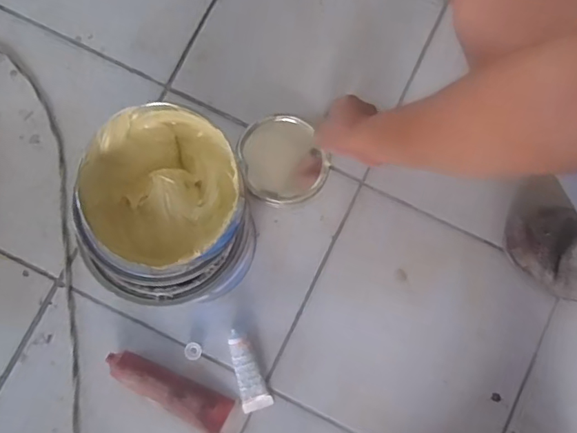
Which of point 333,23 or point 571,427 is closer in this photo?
point 571,427

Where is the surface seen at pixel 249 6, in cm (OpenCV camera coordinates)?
(-5.8, -31.0, 75.6)

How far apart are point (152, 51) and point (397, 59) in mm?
355

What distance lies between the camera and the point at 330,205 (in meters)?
0.700

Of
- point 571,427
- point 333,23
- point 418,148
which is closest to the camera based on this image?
point 418,148

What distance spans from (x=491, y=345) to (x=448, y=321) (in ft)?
0.211

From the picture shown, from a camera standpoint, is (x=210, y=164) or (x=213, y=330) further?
(x=213, y=330)

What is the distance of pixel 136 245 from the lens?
0.420 metres

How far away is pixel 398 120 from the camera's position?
49.4 cm

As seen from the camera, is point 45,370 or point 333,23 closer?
point 45,370

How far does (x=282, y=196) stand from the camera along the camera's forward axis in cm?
70.3

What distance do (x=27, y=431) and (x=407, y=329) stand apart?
508 mm

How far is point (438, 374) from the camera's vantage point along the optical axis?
2.266 ft

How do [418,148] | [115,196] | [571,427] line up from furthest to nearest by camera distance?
[571,427] > [418,148] > [115,196]

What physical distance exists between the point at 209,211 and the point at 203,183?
0.029 m

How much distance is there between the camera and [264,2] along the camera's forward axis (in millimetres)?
759

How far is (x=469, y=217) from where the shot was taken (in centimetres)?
70.9

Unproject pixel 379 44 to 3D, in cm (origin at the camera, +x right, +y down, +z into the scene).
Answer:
(13.3, -25.3, 75.7)

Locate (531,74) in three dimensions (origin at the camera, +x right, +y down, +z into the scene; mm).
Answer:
(164, -96, 350)

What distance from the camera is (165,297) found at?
18.80 inches

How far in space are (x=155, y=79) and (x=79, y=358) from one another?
39.4cm

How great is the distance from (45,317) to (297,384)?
1.125ft

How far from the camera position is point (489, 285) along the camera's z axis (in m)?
0.704
